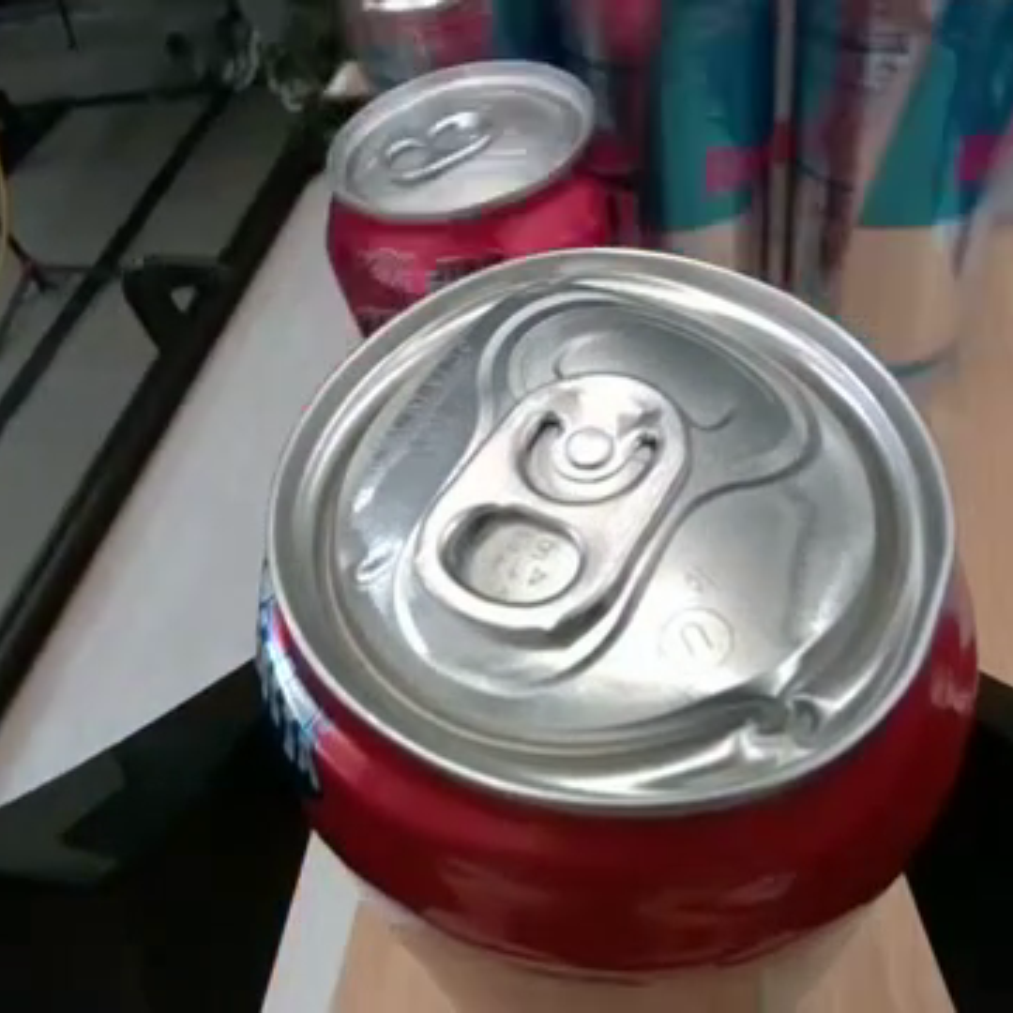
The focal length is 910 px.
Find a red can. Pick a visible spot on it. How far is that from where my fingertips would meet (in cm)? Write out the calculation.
Where the fingertips would meet: pixel (574, 674), depth ~ 11.0 cm
Red can: pixel (614, 606), depth ~ 7.0 cm
Forward = object depth - fingertip depth = 7.0 - 11.0 = -4.0 cm
Right of the fingertips ~ 0.0 cm
Down from the fingertips ~ -1.2 cm
Distance = sqrt(forward**2 + right**2 + down**2) = sqrt((-4.0)**2 + 0.0**2 + (-1.2)**2) = 4.2 cm
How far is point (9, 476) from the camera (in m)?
1.871
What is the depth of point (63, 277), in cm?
230.9
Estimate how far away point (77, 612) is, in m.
0.481
